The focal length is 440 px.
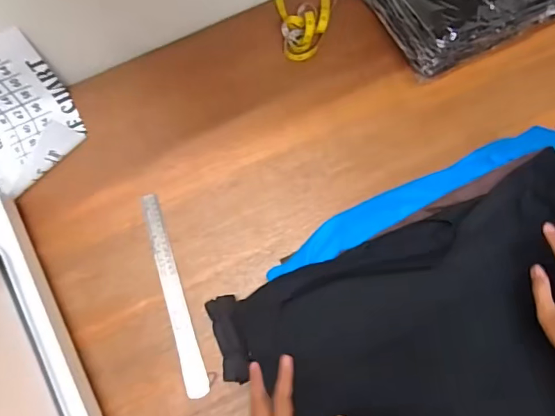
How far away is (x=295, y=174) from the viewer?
2.458 feet

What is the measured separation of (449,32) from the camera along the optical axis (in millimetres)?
670

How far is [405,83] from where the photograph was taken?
789mm

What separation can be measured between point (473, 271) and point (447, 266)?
0.039 metres

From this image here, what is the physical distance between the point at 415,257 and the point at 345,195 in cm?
19.1

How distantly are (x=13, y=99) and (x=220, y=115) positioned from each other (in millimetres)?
350

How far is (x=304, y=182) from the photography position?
0.744m

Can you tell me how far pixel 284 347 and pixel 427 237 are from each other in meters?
0.246

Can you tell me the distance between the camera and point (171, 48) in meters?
0.795

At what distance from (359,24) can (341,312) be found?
22.09 inches

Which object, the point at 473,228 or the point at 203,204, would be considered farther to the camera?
the point at 203,204

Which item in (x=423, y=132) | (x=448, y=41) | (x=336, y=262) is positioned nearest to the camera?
(x=336, y=262)

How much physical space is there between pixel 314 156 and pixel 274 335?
0.328 m

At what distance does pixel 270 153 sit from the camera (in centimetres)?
76.4

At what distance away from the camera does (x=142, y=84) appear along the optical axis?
30.99 inches

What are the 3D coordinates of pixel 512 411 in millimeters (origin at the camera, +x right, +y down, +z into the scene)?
(304, 263, 542)

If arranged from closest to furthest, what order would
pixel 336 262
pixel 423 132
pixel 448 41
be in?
pixel 336 262
pixel 448 41
pixel 423 132

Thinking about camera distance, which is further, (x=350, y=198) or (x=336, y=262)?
(x=350, y=198)

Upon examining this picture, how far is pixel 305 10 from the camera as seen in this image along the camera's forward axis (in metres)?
0.838

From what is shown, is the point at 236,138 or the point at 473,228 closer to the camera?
the point at 473,228

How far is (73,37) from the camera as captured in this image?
723 millimetres

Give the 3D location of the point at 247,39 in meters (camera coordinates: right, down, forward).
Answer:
(-0.052, -0.306, 0.818)

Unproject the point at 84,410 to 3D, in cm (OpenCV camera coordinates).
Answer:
(-25.2, 26.7, 58.9)
